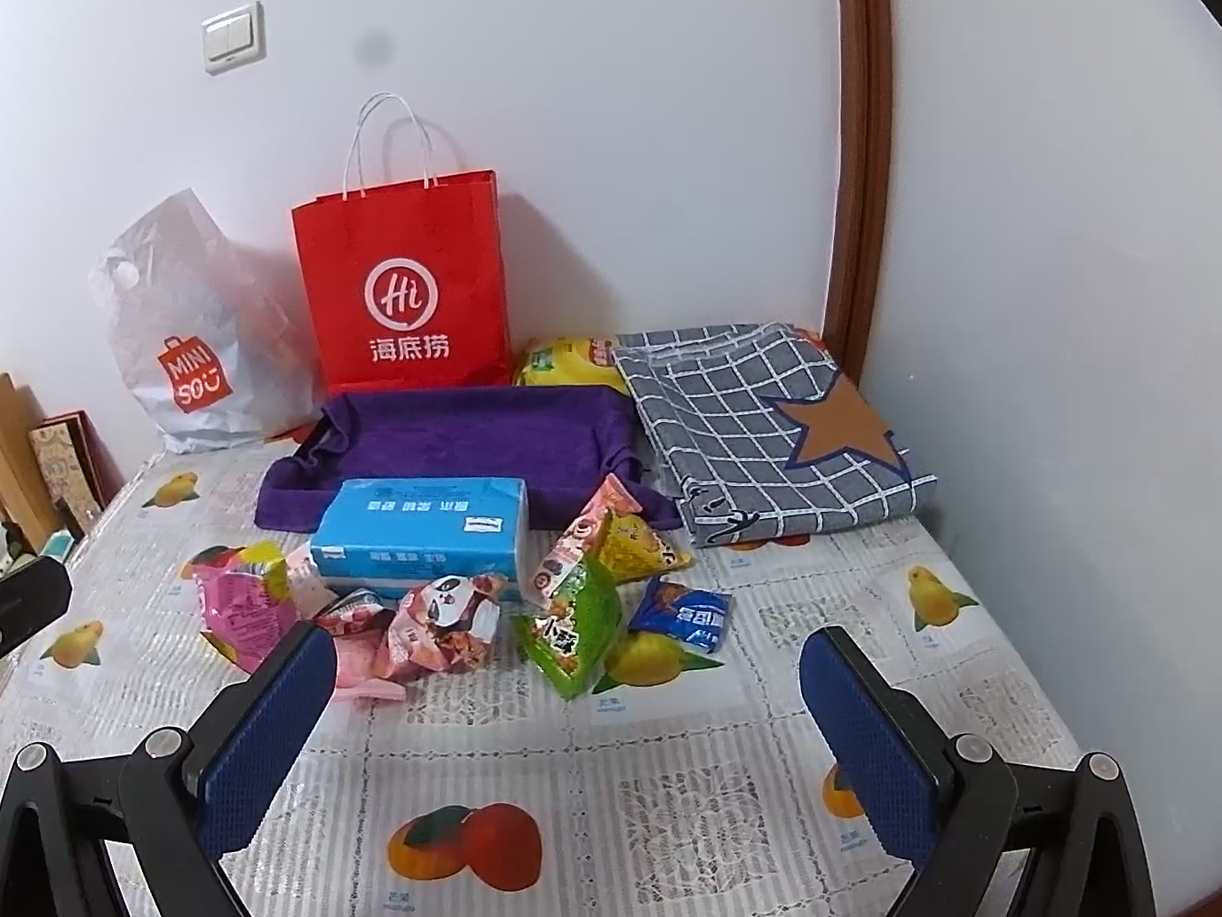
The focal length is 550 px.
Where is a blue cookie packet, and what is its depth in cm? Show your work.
Position in the image: (673, 610)
Edge pixels: (641, 602), (725, 626)
Span in the image = √((725 − 641)² + (626 − 602)²) = 87 px
Real span ≈ 6.2 cm
Distance = focal length × real span / span in the image = 550 × 6.2 / 87 = 39.2 cm
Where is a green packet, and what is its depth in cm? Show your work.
Position in the image: (569, 637)
Edge pixels: (537, 664), (617, 595)
Span in the image = √((617 − 537)² + (664 − 595)²) = 106 px
Real span ≈ 6.8 cm
Distance = focal length × real span / span in the image = 550 × 6.8 / 106 = 35.3 cm
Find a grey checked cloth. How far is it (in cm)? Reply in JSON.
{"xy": [702, 385], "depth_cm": 61.4}
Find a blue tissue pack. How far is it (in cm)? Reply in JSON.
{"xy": [392, 538], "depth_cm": 37.0}
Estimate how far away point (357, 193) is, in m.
0.553
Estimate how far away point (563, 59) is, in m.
0.514
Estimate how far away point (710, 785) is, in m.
0.265
